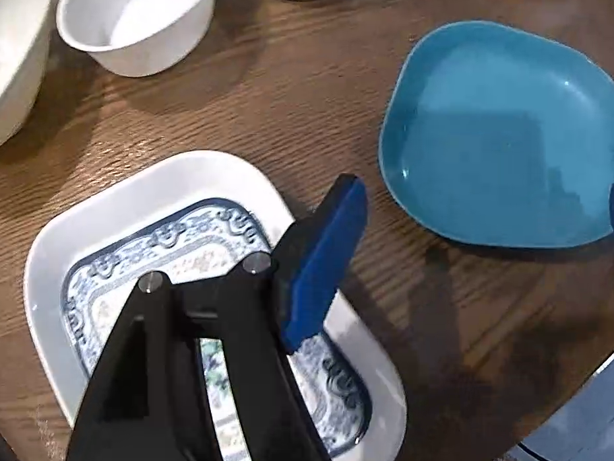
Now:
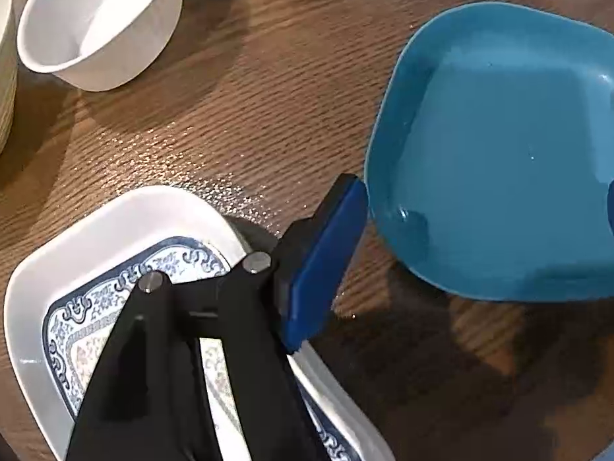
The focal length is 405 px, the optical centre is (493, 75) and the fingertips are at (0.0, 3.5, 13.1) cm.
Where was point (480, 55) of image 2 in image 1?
[473, 66]
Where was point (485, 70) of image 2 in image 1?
[471, 76]
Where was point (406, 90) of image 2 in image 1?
[409, 87]
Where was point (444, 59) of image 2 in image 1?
[438, 65]
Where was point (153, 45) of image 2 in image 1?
[188, 41]
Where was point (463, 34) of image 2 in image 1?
[458, 48]
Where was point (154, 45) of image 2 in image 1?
[189, 41]
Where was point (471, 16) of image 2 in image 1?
[464, 33]
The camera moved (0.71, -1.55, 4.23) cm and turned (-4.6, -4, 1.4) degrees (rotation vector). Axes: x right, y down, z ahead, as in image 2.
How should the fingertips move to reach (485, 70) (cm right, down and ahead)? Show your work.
Match in image 1: (471, 76)
Lens distortion: small
With the camera's turn undone = (471, 76) rotated by (4.6, 4, -1.4) degrees = (499, 44)
Parallax in y = 44 - 70 = -26 px
Pixels from centre = 44 - 75 = -31 px
Depth = (focal length · move down - pixels from centre · move ahead) / parallax = (405 · (-1.55) - (-31) · 4.23) / (-26) = (-627.75 - (-131.13)) / (-26) = -496.62 / (-26) = 19.1 cm
Right of the camera = (x - centre x) · depth / focal length = (485 - 493) · 19.1 / 405 = -0.4 cm
Down from the camera = (y - centre y) · depth / focal length = (70 - 75) · 19.1 / 405 = -0.2 cm
Offset = (right, down, depth) - fingertips = (-0.4, -0.2, 19.1) - (0.0, 3.5, 13.1) = (-0.4, -3.7, 6.0) cm
Is that point where the fingertips would close? no
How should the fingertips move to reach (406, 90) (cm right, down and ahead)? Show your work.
Match in image 1: (409, 87)
Lens distortion: small
With the camera's turn undone = (409, 87) rotated by (4.6, 4, -1.4) degrees = (438, 56)
Parallax in y = 56 - 90 = -34 px
Pixels from centre = 56 - 75 = -19 px
Depth = (focal length · move down - pixels from centre · move ahead) / parallax = (405 · (-1.55) - (-19) · 4.23) / (-34) = (-627.75 - (-80.37)) / (-34) = -547.38 / (-34) = 16.1 cm
Right of the camera = (x - centre x) · depth / focal length = (406 - 493) · 16.1 / 405 = -3.5 cm
Down from the camera = (y - centre y) · depth / focal length = (90 - 75) · 16.1 / 405 = 0.6 cm
Offset = (right, down, depth) - fingertips = (-3.5, 0.6, 16.1) - (0.0, 3.5, 13.1) = (-3.5, -2.9, 3.0) cm
Is that point where the fingertips would close? no
